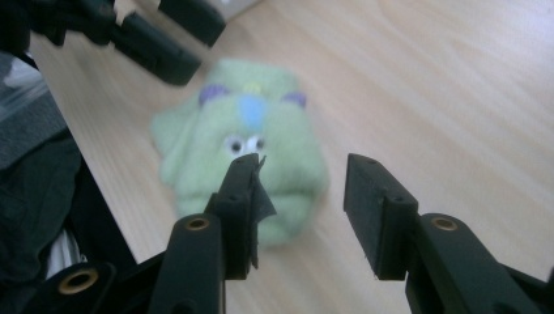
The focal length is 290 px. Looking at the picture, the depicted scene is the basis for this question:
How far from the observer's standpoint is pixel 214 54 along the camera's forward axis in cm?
22.8

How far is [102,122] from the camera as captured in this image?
8.46 inches

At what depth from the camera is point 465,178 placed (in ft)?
0.53

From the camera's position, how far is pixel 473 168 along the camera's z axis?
0.532 ft

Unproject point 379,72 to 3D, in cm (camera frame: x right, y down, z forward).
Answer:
(7.2, -5.9, 19.9)

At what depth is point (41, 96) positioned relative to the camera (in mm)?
1042

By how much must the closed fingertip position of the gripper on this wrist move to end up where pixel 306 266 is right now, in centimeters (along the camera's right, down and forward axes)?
(0.7, 5.2, 4.0)

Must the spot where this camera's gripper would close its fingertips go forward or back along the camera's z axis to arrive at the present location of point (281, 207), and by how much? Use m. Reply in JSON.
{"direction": "forward", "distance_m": 0.030}

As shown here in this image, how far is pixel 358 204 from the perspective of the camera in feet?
0.28

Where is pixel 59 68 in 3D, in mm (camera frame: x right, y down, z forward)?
(-191, -77, 247)

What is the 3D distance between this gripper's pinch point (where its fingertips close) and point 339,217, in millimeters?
62

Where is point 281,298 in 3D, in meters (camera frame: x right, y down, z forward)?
(0.003, 0.074, 0.148)

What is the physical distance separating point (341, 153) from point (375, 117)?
0.113 ft

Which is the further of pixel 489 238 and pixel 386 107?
pixel 386 107

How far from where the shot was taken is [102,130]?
212 mm

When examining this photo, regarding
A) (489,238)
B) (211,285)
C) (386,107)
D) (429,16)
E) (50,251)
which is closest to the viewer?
(211,285)

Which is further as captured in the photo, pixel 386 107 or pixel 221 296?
pixel 386 107

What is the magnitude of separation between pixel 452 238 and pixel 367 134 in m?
0.12

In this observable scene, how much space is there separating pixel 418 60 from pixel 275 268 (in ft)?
0.55

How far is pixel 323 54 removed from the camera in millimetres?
213

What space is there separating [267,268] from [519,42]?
0.23m

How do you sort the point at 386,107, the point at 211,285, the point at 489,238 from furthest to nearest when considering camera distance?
1. the point at 386,107
2. the point at 489,238
3. the point at 211,285

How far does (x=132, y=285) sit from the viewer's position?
2.38 inches

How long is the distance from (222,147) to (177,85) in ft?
0.18

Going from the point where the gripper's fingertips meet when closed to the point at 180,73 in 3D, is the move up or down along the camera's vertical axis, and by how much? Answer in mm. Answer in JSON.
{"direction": "up", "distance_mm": 52}

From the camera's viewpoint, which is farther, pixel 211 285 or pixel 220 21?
pixel 220 21

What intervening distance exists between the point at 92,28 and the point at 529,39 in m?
0.27
